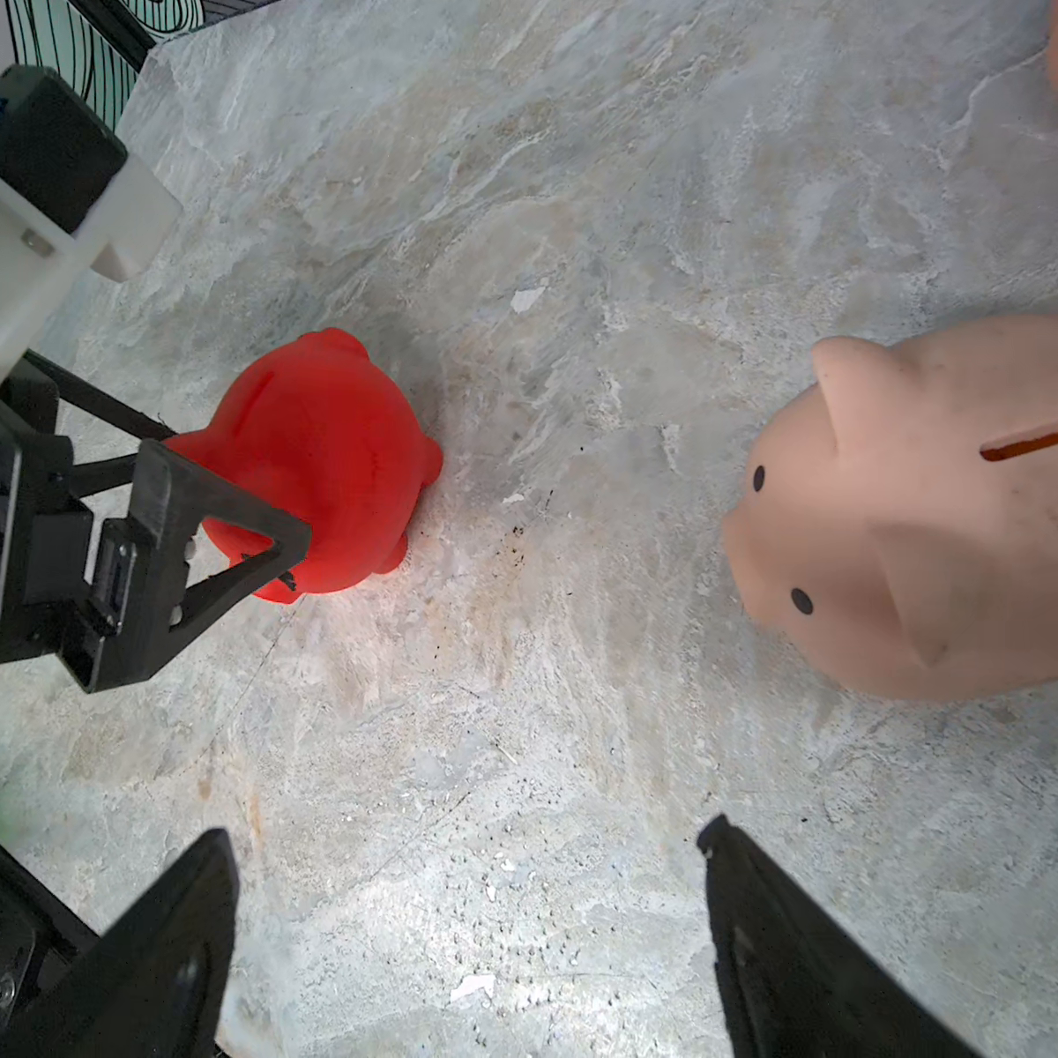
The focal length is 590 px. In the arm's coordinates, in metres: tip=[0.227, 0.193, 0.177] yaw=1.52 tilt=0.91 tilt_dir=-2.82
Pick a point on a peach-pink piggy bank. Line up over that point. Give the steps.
Peach-pink piggy bank: pixel (996, 519)
Where the gripper would land: (641, 804)
Offset right in the picture ≈ 0.105 m
Offset up in the picture ≈ 0.066 m
Picture right, in the arm's axes = (cos(yaw), sin(yaw)) = (cos(1.52), sin(1.52)) = (0.051, 0.999)
Picture up, in the arm's axes = (-sin(yaw), cos(yaw)) = (-0.999, 0.051)
Move = offset right · picture right + offset up · picture up = 0.105 · (0.051, 0.999) + 0.066 · (-0.999, 0.051) = (-0.061, 0.108) m
New position = tip + move = (0.227, 0.193) + (-0.061, 0.108) = (0.166, 0.301) m
Distance to move = √((-0.061)² + 0.108²) = 0.124 m
Lined up before the move (within 0.02 m)? 0.124 ≥ 0.02, so no
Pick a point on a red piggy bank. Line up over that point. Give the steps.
Red piggy bank: pixel (314, 435)
Where the gripper would land: (641, 804)
Offset right in the picture ≈ -0.115 m
Offset up in the picture ≈ 0.142 m
Picture right, in the arm's axes = (cos(yaw), sin(yaw)) = (cos(1.52), sin(1.52)) = (0.051, 0.999)
Picture up, in the arm's axes = (-sin(yaw), cos(yaw)) = (-0.999, 0.051)
Move = offset right · picture right + offset up · picture up = -0.115 · (0.051, 0.999) + 0.142 · (-0.999, 0.051) = (-0.148, -0.108) m
New position = tip + move = (0.227, 0.193) + (-0.148, -0.108) = (0.079, 0.085) m
Distance to move = √((-0.148)² + (-0.108)²) = 0.183 m
Lined up before the move (within 0.02 m)? 0.183 ≥ 0.02, so no
